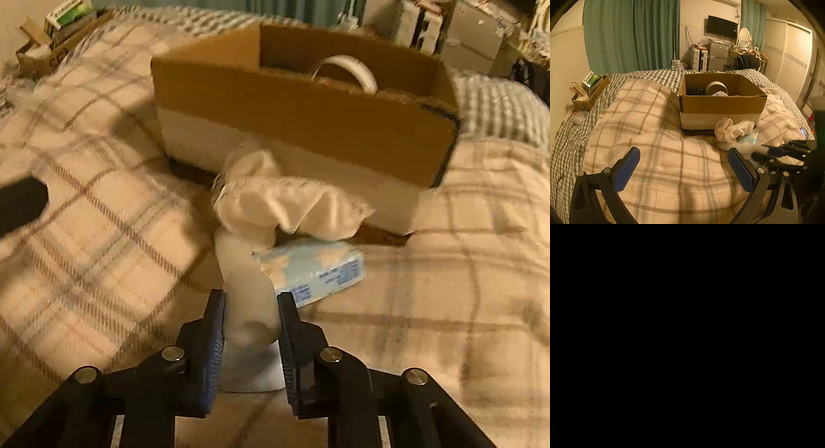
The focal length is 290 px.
### What distance separates the crumpled white cloth at (289, 201) from the camera? I need it in cm.
16.2 centimeters

### Does the pale blue tissue pack at (312, 268) appear deeper in the image than the white sock at (251, 322)? Write 1 for yes and 0 for no.
1

### Let me check the distance from the white sock at (251, 322) to the crumpled white cloth at (289, 201). I need it in cm.
8.1 centimeters

### Depth estimate for the cardboard box at (298, 116), please. I need it in cm.
15.8 centimeters

### is pixel (316, 367) more distant from the lens than the plaid blanket at (65, 214)
Write 1 for yes and 0 for no.
0

